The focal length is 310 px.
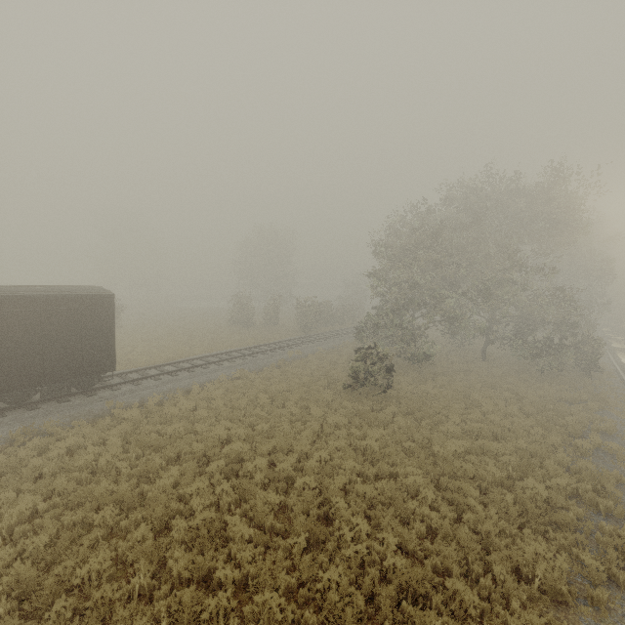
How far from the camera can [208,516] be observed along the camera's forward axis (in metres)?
7.88

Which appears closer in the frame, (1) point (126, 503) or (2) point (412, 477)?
(1) point (126, 503)

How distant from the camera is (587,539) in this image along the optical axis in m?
8.27

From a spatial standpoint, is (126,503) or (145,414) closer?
(126,503)

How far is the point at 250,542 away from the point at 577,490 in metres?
10.4

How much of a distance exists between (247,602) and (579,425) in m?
15.4

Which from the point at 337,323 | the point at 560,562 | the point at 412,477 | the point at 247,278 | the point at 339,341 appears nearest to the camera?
the point at 560,562

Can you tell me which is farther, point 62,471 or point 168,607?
point 62,471

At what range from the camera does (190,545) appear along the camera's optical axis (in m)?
7.23

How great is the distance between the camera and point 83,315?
13.5 meters

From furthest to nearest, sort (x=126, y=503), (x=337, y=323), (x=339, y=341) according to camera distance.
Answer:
1. (x=337, y=323)
2. (x=339, y=341)
3. (x=126, y=503)

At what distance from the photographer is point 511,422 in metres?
15.1

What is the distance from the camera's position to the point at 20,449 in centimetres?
1072

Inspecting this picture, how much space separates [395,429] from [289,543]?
7238 millimetres

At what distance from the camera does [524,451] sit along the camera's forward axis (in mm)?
11906

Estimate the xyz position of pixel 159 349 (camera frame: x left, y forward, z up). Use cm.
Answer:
(1263, 2583, -303)

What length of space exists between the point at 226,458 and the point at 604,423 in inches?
678

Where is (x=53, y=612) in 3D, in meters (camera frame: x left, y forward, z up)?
(4.69, 5.65, -5.43)

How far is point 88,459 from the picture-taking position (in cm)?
1016
